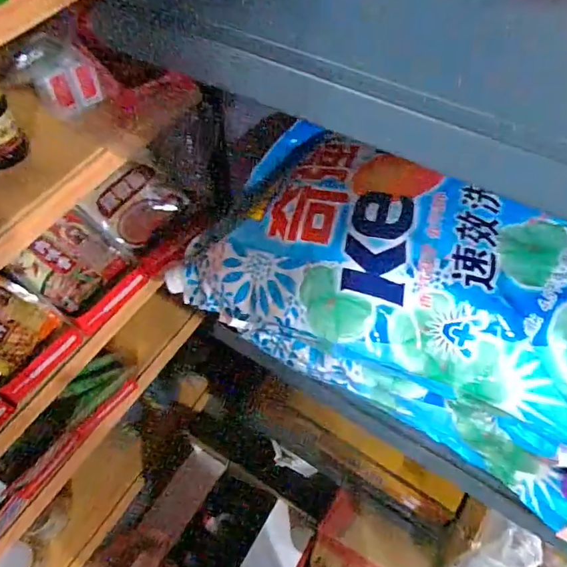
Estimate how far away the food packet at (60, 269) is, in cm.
88.7
